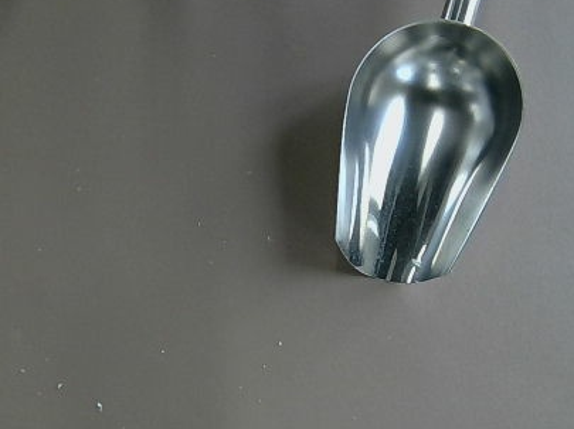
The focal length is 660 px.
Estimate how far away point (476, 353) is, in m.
0.386
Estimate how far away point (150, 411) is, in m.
0.387
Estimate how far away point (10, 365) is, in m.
0.392
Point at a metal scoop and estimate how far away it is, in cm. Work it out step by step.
Position in the image: (435, 95)
Edges: (352, 83), (522, 107)
Size in pixels = √((522 − 352)² + (107 − 83)²) = 172 px
Real size ≈ 9.3 cm
Distance = focal length × real size / size in pixels = 660 × 9.3 / 172 = 35.7 cm
